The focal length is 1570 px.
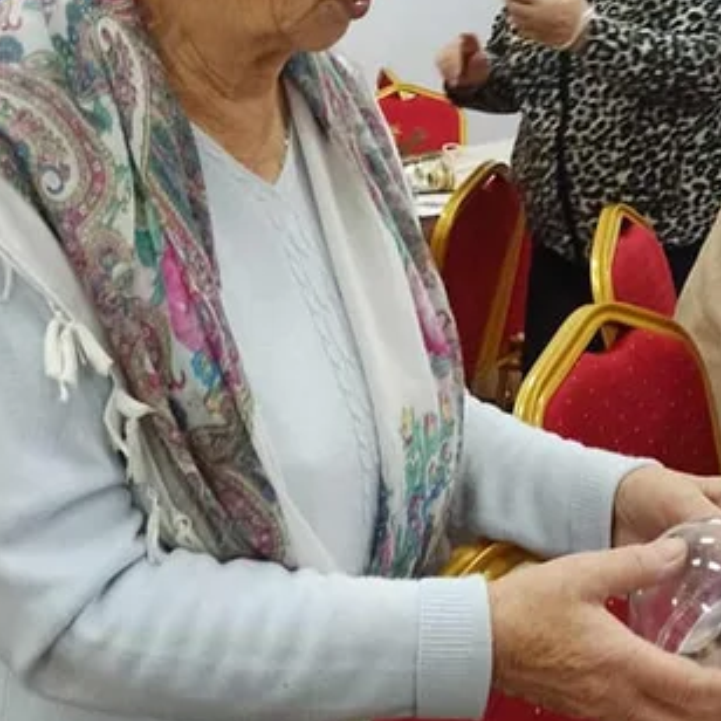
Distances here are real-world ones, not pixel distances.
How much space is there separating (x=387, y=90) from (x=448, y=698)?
4278 millimetres

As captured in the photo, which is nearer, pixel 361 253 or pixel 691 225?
pixel 361 253

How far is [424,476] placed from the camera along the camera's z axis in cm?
116

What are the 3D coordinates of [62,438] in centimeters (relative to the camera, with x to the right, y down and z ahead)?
(-18, 5, 95)

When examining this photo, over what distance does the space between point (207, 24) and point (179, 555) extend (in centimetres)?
35

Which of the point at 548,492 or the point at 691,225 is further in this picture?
the point at 691,225

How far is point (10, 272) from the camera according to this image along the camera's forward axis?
36.8 inches

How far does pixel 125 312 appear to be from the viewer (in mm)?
968

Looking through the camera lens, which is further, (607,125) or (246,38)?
(607,125)

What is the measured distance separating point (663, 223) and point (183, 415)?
1979mm

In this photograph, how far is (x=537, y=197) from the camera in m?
2.92

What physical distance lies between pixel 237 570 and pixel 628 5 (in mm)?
1999

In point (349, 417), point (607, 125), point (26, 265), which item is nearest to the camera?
point (26, 265)

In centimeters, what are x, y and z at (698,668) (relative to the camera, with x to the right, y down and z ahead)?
(20, 19, 98)

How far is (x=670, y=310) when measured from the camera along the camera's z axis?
2.12 meters

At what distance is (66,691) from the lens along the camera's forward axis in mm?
984

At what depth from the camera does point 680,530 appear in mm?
1088

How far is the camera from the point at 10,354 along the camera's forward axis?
94cm

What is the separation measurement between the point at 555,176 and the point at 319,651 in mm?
2015

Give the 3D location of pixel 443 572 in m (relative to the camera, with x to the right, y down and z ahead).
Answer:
(0.06, 0.16, 1.25)

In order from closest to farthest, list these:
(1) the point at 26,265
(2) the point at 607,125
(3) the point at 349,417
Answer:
1. (1) the point at 26,265
2. (3) the point at 349,417
3. (2) the point at 607,125

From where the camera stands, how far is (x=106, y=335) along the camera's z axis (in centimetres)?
97

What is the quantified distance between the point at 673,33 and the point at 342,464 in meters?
1.81
